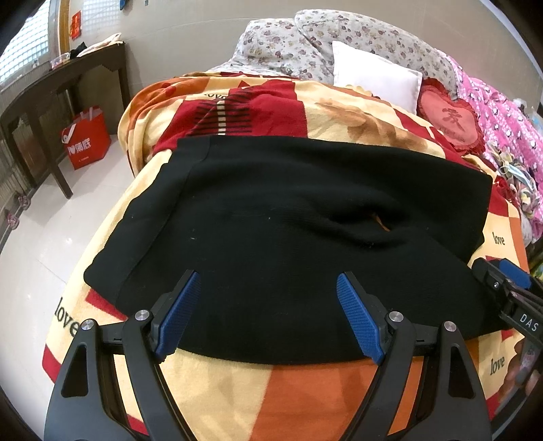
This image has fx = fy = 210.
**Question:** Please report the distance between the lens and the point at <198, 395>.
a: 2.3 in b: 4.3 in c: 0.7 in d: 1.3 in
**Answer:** b

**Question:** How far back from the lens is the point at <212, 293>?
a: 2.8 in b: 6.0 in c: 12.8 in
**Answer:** b

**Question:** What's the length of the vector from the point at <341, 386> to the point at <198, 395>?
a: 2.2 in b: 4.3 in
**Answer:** b

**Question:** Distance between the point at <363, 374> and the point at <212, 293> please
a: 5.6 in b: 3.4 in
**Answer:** a

